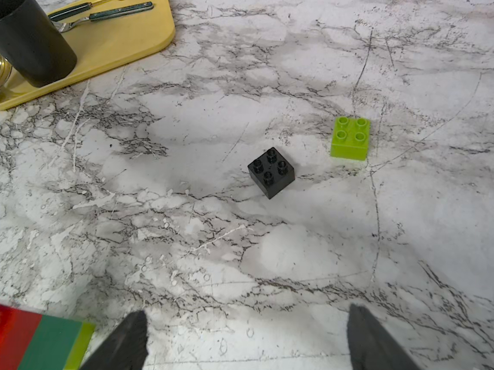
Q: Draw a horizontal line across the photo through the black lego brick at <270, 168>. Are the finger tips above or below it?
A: below
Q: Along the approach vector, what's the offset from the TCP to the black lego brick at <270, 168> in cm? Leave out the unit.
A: 17.8
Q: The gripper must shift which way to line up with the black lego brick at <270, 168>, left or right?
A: right
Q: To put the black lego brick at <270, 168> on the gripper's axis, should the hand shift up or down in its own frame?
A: down
